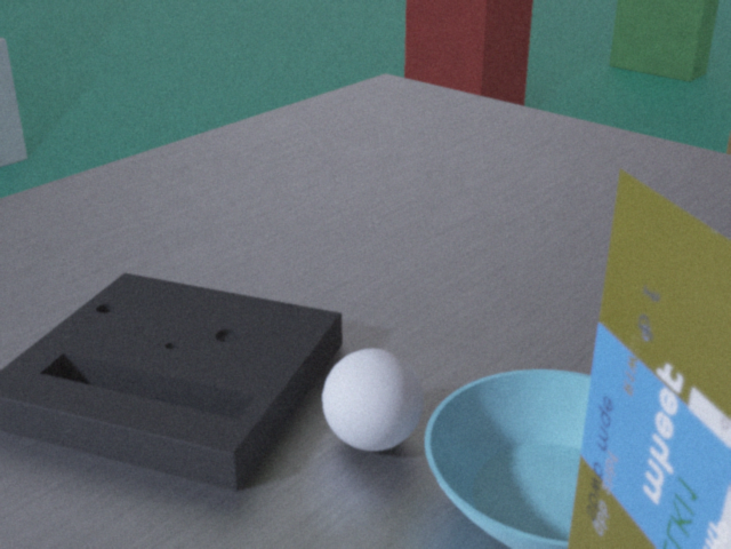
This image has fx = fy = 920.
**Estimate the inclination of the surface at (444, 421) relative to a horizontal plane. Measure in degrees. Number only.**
61

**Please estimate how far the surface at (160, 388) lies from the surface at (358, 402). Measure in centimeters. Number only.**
10

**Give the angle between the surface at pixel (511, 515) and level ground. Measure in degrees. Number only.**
0

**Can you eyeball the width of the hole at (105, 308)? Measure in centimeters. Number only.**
1

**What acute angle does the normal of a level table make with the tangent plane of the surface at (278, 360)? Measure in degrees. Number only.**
90

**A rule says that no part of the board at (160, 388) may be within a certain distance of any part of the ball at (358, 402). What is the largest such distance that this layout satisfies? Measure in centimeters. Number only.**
2

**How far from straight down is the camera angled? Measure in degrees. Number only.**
62

